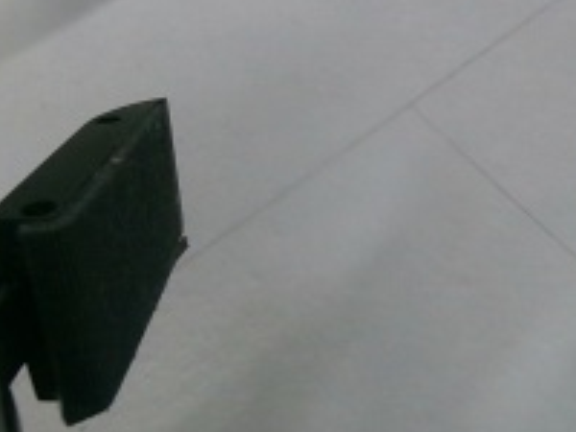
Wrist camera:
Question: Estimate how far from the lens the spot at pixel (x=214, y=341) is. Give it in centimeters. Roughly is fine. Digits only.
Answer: 15

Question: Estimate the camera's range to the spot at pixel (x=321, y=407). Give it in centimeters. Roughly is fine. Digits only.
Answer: 14

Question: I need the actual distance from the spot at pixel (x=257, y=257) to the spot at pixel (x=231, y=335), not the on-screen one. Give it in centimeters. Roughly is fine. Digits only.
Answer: 2

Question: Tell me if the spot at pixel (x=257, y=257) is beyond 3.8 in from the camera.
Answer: Yes

